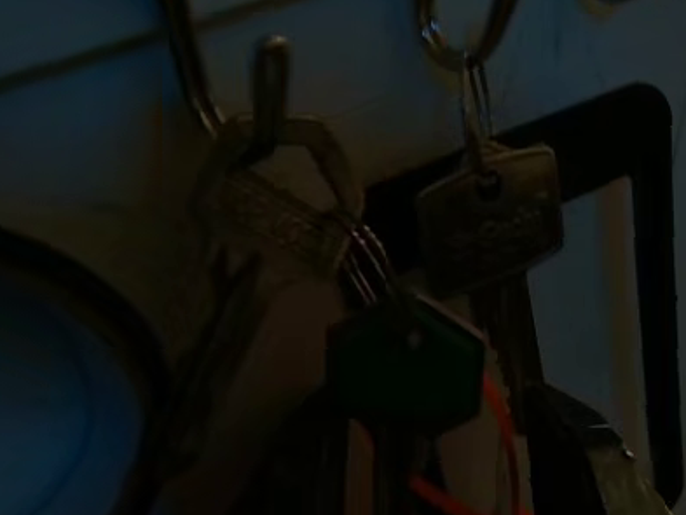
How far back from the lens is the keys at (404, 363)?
Looks like 9.2 centimeters.
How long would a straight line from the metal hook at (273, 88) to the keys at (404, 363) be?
Looks like 3.8 centimeters.
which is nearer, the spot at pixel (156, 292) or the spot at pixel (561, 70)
Should be the spot at pixel (156, 292).
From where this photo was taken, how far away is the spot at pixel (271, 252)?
Its depth is about 9.3 centimeters.
